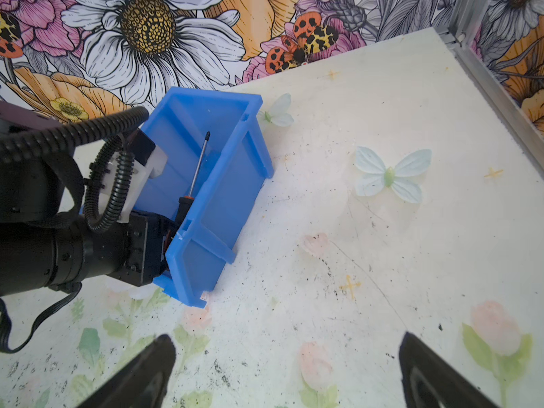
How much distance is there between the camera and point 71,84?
0.515 metres

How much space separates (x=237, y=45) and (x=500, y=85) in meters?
0.488

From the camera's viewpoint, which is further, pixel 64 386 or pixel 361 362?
pixel 64 386

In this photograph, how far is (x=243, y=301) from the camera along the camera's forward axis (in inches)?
11.58

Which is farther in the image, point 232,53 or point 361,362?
point 232,53

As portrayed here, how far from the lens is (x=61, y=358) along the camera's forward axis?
0.329 m

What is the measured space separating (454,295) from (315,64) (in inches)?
17.44

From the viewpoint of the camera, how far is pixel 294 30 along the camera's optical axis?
17.69 inches

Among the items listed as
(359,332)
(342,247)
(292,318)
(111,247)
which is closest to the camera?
(111,247)

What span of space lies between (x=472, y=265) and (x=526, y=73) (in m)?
0.327

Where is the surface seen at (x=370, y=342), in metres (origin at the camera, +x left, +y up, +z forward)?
(-0.107, -0.142, 0.236)

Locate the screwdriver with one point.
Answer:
(197, 169)

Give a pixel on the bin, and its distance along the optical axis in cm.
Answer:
(238,184), 30.1 cm

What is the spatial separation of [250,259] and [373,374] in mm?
189

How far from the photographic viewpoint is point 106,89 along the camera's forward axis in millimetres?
525

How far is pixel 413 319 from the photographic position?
0.234 m

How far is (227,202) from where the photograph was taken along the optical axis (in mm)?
288

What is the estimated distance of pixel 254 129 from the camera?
30.4 cm

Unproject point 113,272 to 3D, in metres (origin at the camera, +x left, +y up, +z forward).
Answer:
(0.163, -0.067, 0.243)
